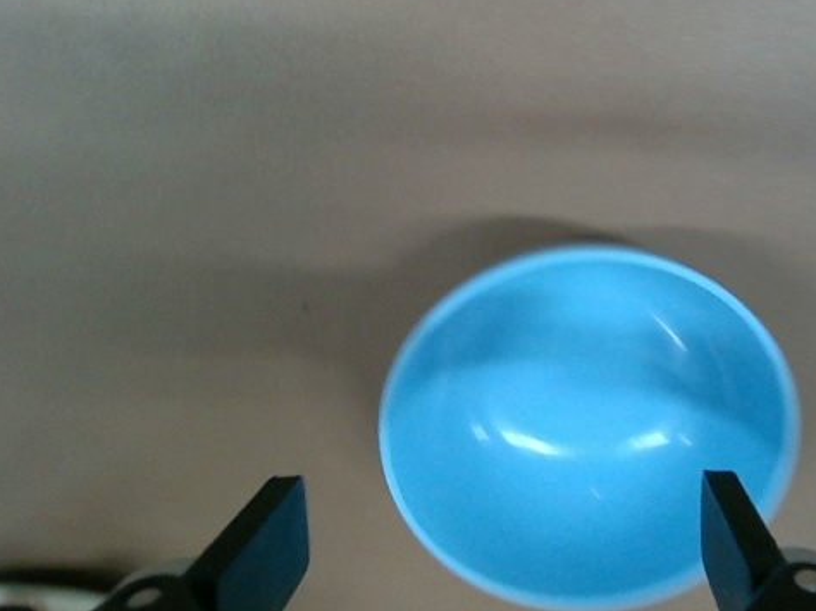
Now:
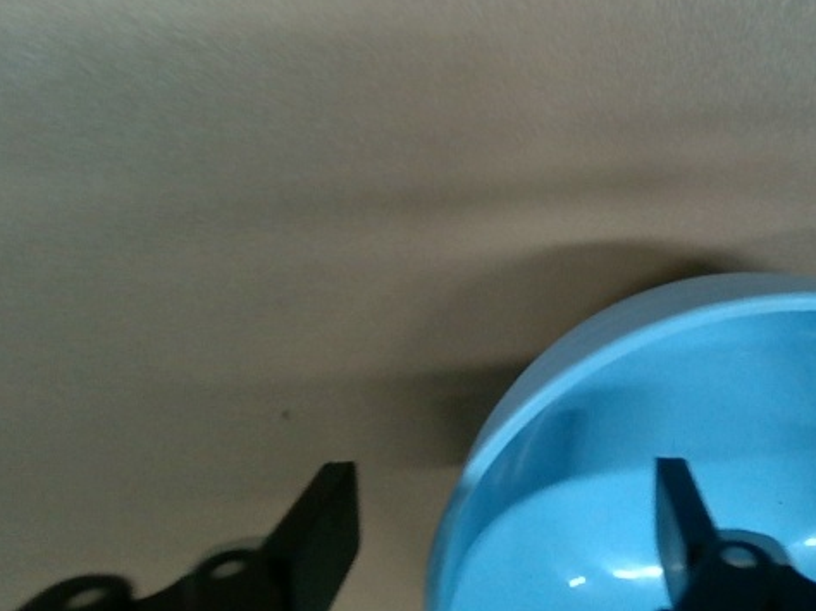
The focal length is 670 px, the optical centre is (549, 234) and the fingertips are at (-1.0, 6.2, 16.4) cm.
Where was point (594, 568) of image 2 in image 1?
[495, 431]
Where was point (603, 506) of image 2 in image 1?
[507, 386]
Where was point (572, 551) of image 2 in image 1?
[482, 415]
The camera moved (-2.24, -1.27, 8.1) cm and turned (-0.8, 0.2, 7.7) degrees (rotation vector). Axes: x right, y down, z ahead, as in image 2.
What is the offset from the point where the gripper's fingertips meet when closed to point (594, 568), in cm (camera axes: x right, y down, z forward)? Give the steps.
In image 1: (495, 431)
Lens distortion: small
Corrected for the turn = (495, 431) rotated by (0.8, -0.2, -7.7) degrees = (519, 427)
Disparity in y = 427 - 568 = -141 px
Pixels from centre = 427 - 234 = 193 px
Depth = (focal length * move down - pixels from centre * move ahead) / disparity = (670 * (-1.27) - 193 * 8.1) / (-141) = (-850.9 - 1563.3) / (-141) = -2414.2 / (-141) = 17.1 cm
Right of the camera = (x - centre x) * depth / focal length = (594 - 549) * 17.1 / 670 = 1.1 cm
Down from the camera = (y - centre y) * depth / focal length = (568 - 234) * 17.1 / 670 = 8.5 cm
From the fingertips = (right, down, depth) - fingertips = (1.1, 8.5, 17.1) - (-1.0, 6.2, 16.4) = (2.1, 2.3, 0.7) cm
Between the fingers? no
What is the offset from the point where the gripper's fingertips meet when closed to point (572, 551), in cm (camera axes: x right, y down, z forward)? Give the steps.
In image 1: (482, 415)
Lens distortion: small
Corrected for the turn = (482, 415) rotated by (0.8, -0.2, -7.7) degrees = (504, 413)
Disparity in y = 413 - 551 = -138 px
Pixels from centre = 413 - 234 = 179 px
Depth = (focal length * move down - pixels from centre * move ahead) / disparity = (670 * (-1.27) - 179 * 8.1) / (-138) = (-850.9 - 1449.9) / (-138) = -2300.8 / (-138) = 16.7 cm
Right of the camera = (x - centre x) * depth / focal length = (572 - 549) * 16.7 / 670 = 0.6 cm
Down from the camera = (y - centre y) * depth / focal length = (551 - 234) * 16.7 / 670 = 7.9 cm
From the fingertips = (right, down, depth) - fingertips = (0.6, 7.9, 16.7) - (-1.0, 6.2, 16.4) = (1.6, 1.7, 0.3) cm
Between the fingers? maybe
